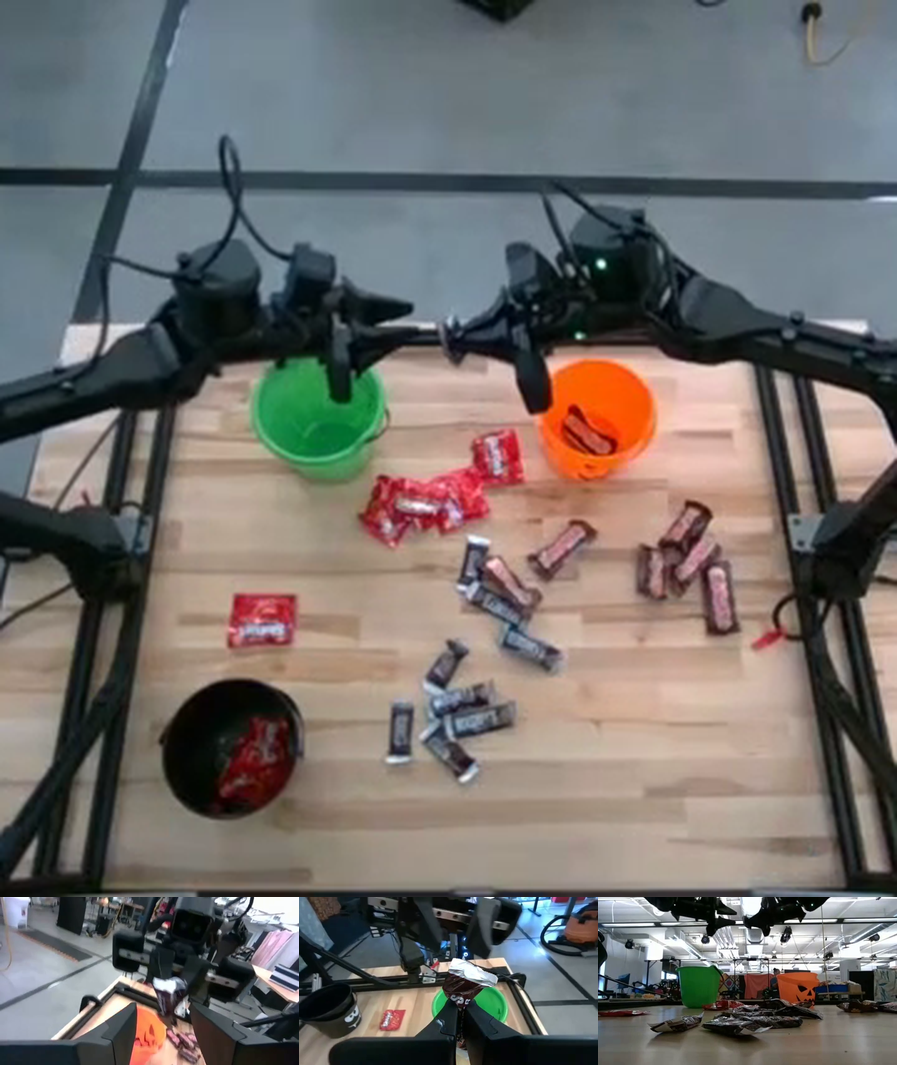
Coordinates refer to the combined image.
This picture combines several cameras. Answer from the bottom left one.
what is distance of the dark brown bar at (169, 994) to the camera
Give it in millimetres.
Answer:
The depth is 144 millimetres.
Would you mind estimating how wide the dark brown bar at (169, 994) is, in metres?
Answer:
Approximately 0.029 metres.
